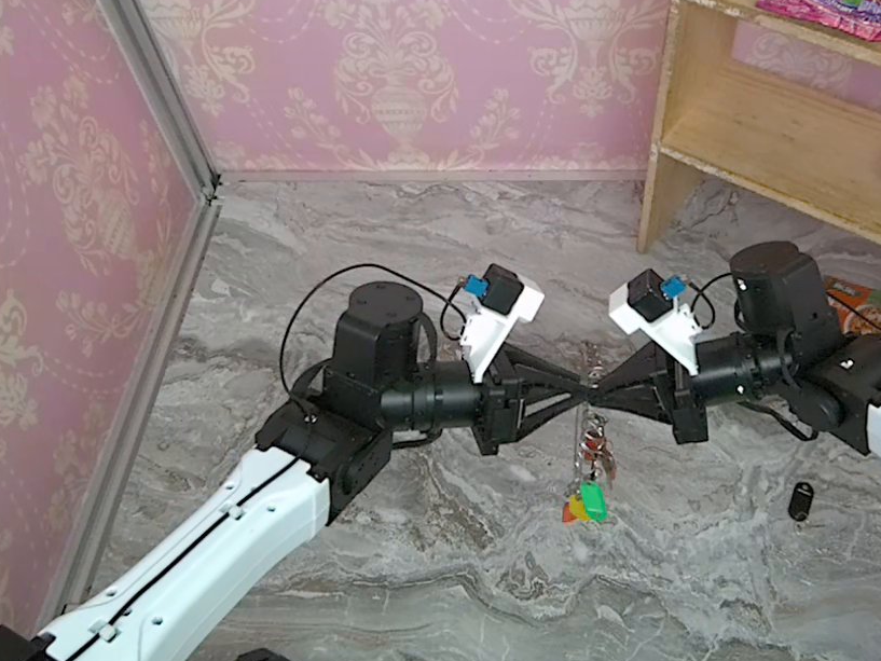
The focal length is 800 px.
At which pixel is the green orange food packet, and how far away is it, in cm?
(870, 310), 105.4 cm
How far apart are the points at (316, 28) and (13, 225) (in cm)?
43.9
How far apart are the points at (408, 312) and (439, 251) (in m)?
0.53
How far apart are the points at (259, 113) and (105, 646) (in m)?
0.89
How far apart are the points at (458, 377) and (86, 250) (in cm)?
58.8
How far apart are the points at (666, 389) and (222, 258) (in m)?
0.73
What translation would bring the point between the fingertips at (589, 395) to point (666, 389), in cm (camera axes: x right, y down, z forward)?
6.5, -1.3, -4.4
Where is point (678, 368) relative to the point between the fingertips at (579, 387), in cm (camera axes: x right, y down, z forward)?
8.1, -2.5, -5.1
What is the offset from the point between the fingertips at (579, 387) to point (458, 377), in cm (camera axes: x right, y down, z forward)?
-10.3, -1.8, -6.0
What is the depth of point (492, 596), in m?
0.84
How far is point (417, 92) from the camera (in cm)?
115.1
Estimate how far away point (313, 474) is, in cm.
55.1
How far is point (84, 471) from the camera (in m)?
0.97
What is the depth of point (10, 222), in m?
0.84
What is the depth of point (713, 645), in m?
0.81
